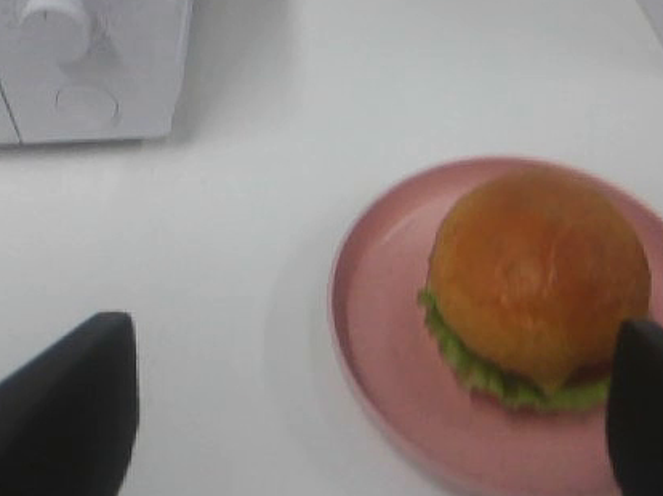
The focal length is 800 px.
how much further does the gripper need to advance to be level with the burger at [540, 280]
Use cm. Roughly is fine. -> 18 centimetres.
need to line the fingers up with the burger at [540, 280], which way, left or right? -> Right.
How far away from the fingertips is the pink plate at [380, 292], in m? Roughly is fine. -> 0.31 metres.
